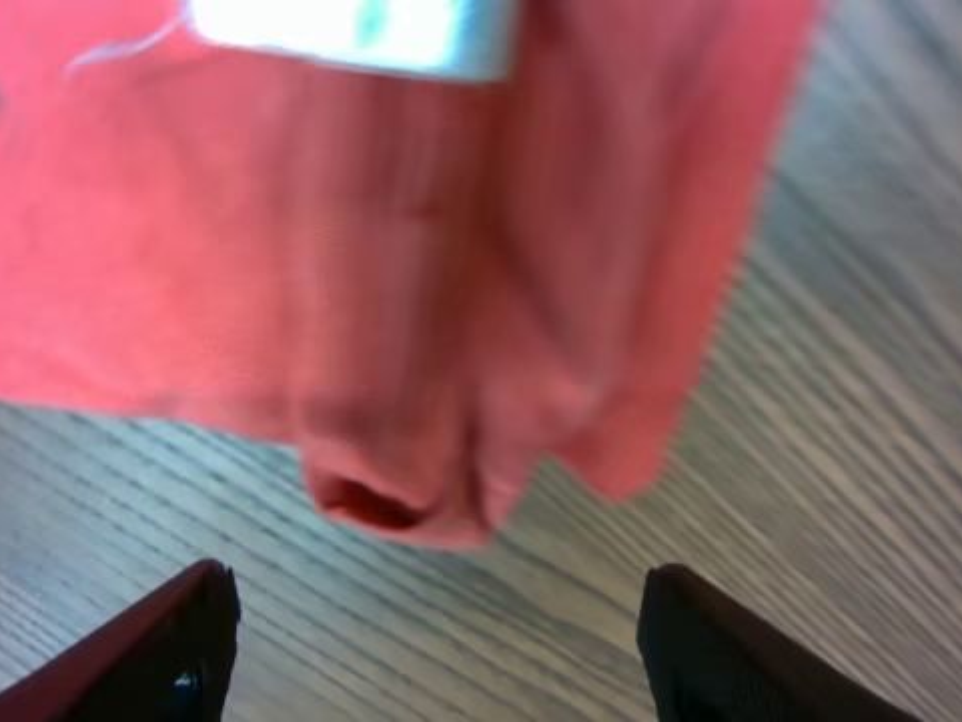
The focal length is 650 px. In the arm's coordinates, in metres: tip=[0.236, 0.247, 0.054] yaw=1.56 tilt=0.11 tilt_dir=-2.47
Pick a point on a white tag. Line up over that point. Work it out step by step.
White tag: at (435, 39)
Where the gripper would land: (456, 422)
Error right in the picture ~ -0.004 m
Error up in the picture ~ 0.080 m
Picture right, in the arm's axes = (cos(yaw), sin(yaw)) = (cos(1.56), sin(1.56)) = (0.011, 1.000)
Picture up, in the arm's axes = (-sin(yaw), cos(yaw)) = (-1.000, 0.011)
Move = error right * picture right + error up * picture up = -0.004 * (0.011, 1.000) + 0.080 * (-1.000, 0.011) = (-0.080, -0.003) m
Target = tip + move = (0.236, 0.247) + (-0.080, -0.003) = (0.156, 0.244) m
Length of the move = sqrt((-0.080)**2 + (-0.003)**2) = 0.080 m
Lined up to begin with (within 0.02 m)? 0.080 >= 0.02, so no
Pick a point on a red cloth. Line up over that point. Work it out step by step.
Red cloth: at (377, 269)
Where the gripper would land: (456, 422)
Error right in the picture ~ -0.016 m
Error up in the picture ~ 0.036 m
Picture right, in the arm's axes = (cos(yaw), sin(yaw)) = (cos(1.56), sin(1.56)) = (0.011, 1.000)
Picture up, in the arm's axes = (-sin(yaw), cos(yaw)) = (-1.000, 0.011)
Move = error right * picture right + error up * picture up = -0.016 * (0.011, 1.000) + 0.036 * (-1.000, 0.011) = (-0.036, -0.016) m
Target = tip + move = (0.236, 0.247) + (-0.036, -0.016) = (0.200, 0.231) m
Length of the move = sqrt((-0.036)**2 + (-0.016)**2) = 0.039 m
Lined up to begin with (within 0.02 m)? 0.039 >= 0.02, so no
